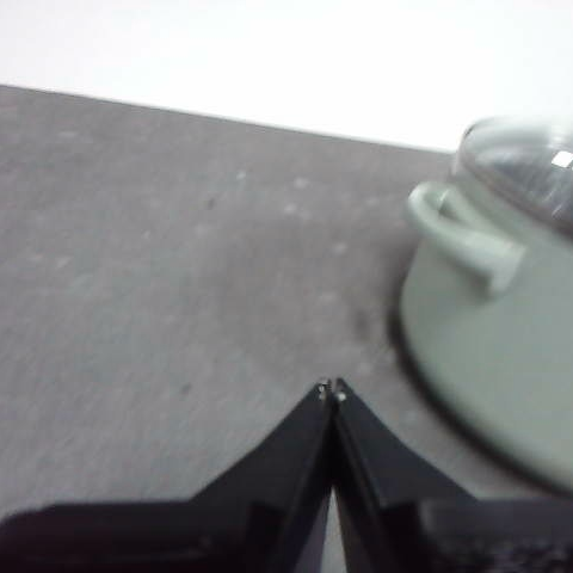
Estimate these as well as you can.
Q1. Quick one: lateral offset from the jaws to the steamer at <561, 346>, in inches?
A1. Right by 4.1 inches

Q2. Estimate the camera's range to the steamer at <561, 346>. Give it in inches.
A2. 9.7 inches

